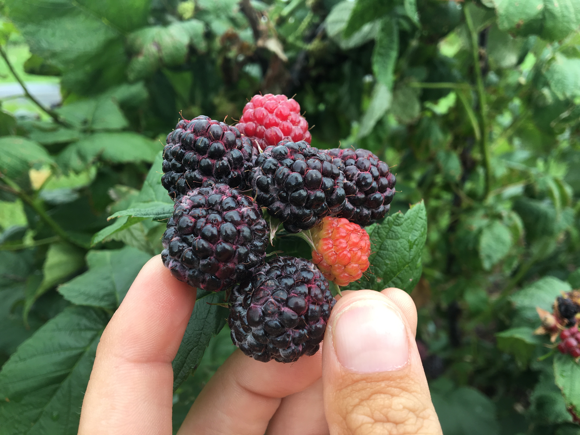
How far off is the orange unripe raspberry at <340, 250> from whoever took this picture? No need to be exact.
about 8 centimetres

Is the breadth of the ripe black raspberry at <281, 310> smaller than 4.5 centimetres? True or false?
true

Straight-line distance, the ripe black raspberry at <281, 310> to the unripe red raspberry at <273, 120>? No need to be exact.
about 4 centimetres

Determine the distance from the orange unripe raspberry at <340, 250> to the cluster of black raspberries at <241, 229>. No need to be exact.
about 2 centimetres

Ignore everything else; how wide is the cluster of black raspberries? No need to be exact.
about 4 centimetres

